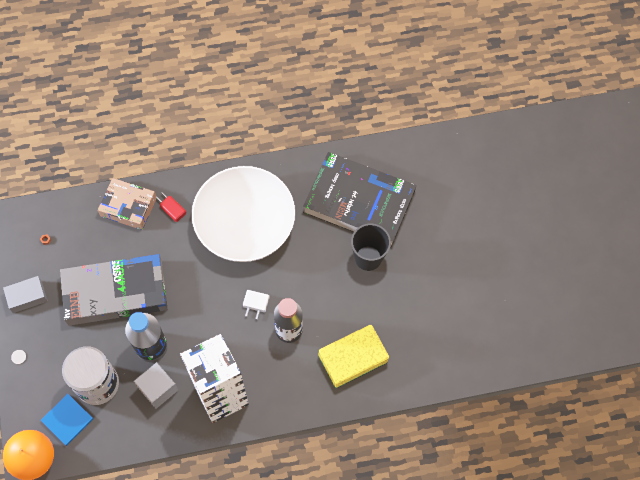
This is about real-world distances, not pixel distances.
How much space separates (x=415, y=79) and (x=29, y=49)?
1152 mm

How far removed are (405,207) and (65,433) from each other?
2.317ft

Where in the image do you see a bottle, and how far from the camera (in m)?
[288, 321], 1.672 m

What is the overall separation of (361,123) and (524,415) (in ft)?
3.10

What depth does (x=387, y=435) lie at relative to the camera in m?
2.62

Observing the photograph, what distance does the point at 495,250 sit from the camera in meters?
1.84

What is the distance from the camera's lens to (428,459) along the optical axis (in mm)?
2599

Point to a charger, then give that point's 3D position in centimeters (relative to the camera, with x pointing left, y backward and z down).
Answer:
(172, 208), at (26.7, -184.1, -5.7)

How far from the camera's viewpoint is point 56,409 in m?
1.71

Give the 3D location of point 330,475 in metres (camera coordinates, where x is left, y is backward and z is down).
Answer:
(-0.027, -2.582, 0.598)

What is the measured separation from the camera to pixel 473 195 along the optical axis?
6.153ft

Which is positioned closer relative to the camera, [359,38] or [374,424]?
[374,424]

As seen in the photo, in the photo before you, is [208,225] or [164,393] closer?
[164,393]

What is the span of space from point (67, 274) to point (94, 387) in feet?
0.79

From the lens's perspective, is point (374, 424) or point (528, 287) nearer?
point (528, 287)

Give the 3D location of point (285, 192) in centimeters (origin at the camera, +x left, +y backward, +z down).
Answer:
(6.2, -182.3, -8.5)

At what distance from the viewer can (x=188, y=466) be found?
8.484ft

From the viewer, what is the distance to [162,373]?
1695 mm

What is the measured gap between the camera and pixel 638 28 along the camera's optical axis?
3.08m
